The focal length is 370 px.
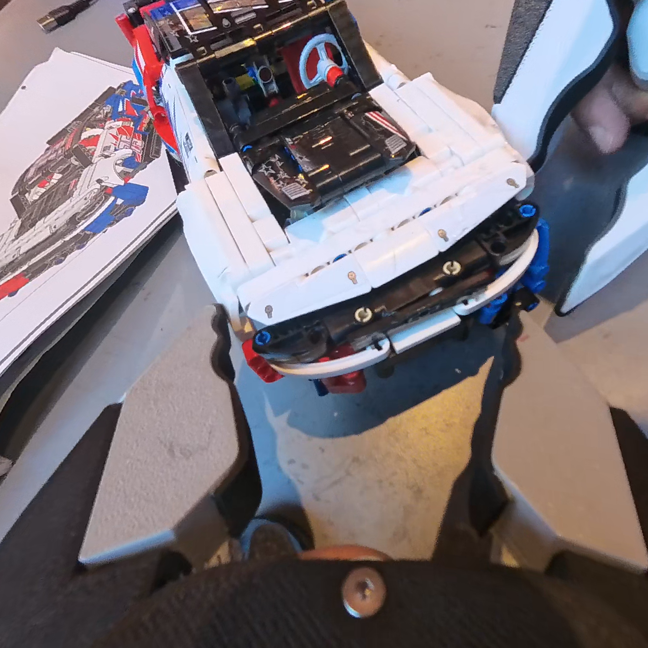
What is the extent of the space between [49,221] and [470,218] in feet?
0.807

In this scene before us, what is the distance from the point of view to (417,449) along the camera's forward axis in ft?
0.489

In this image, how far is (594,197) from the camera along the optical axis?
0.179 meters

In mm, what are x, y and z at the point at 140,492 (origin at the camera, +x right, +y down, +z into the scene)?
(-32, 31, 70)

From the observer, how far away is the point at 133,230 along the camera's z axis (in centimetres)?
21.5

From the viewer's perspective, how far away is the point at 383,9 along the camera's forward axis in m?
0.284

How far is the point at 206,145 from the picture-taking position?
0.534 feet

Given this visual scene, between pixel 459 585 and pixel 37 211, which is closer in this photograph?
pixel 459 585

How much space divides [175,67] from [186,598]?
177 mm

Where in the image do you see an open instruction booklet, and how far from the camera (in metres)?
(49, 205), 0.254 metres

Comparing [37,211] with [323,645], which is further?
[37,211]

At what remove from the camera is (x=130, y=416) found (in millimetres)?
87

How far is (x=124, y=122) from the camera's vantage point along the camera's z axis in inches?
11.09

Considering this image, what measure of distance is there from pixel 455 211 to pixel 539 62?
68mm

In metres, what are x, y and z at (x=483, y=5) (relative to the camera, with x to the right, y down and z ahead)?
(0.119, -0.232, 0.263)

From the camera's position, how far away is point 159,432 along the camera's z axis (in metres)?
0.082

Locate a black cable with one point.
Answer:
[73, 11]

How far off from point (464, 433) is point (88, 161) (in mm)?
287
